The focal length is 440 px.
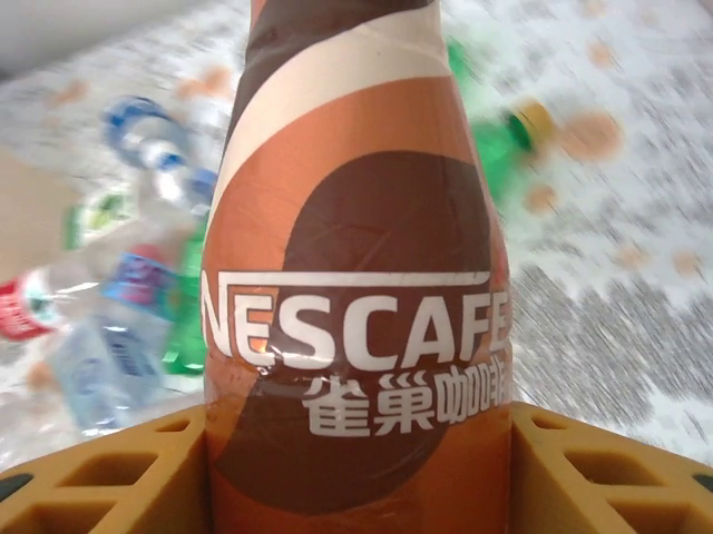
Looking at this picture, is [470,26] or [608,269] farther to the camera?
[470,26]

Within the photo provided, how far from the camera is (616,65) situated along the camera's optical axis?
0.31 meters

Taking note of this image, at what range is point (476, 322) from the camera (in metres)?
0.06

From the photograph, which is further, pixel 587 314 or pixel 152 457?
pixel 587 314

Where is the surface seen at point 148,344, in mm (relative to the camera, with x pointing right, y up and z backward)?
(-171, -64, -357)

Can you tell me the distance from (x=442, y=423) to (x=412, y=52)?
0.176 feet

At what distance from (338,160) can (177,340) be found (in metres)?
0.30

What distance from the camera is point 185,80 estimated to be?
1.672ft

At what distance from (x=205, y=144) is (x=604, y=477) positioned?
1.524 feet

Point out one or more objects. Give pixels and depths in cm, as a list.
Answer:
- brown bottle [357, 224]: 6.0 cm

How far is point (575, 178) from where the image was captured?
0.29 metres

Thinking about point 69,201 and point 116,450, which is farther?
point 69,201

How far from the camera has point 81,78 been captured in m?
0.61

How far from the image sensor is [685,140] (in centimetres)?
27.4

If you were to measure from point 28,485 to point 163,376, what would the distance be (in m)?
0.34

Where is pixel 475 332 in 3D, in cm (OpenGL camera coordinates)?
(1.7, -1.0, -6.3)

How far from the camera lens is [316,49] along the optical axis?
63mm

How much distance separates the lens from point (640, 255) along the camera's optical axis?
10.41 inches
